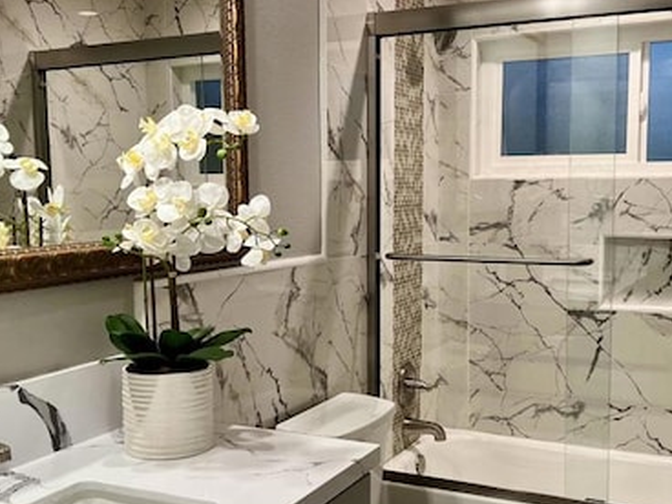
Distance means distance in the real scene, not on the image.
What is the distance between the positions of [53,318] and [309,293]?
1.02 metres

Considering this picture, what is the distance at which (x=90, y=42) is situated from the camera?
177 centimetres

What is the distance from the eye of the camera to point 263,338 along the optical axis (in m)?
2.34

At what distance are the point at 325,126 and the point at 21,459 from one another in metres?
1.48

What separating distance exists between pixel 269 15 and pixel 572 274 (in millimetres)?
1422

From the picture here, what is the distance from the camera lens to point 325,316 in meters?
2.71

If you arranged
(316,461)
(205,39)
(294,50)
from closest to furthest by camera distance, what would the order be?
(316,461), (205,39), (294,50)

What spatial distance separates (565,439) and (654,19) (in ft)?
5.24

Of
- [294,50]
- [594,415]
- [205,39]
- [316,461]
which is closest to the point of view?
[316,461]

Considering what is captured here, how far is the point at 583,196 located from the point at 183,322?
5.33ft

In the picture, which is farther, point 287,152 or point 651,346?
point 651,346

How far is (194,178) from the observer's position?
2055 millimetres

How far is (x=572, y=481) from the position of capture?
282 cm

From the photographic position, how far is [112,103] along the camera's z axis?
182cm

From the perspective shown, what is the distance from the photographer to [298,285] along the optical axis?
253cm

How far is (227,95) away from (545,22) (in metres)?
1.21

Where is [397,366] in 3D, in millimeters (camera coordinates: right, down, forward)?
(229, 428, 3148)

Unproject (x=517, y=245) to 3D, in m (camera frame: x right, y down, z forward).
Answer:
(0.68, -0.02, 3.13)

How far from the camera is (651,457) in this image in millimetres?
3216

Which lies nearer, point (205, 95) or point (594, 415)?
point (205, 95)

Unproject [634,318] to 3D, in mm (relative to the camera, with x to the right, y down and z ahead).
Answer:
(1161, 259, 3271)

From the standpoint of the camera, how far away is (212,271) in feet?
6.88

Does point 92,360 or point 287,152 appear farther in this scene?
point 287,152
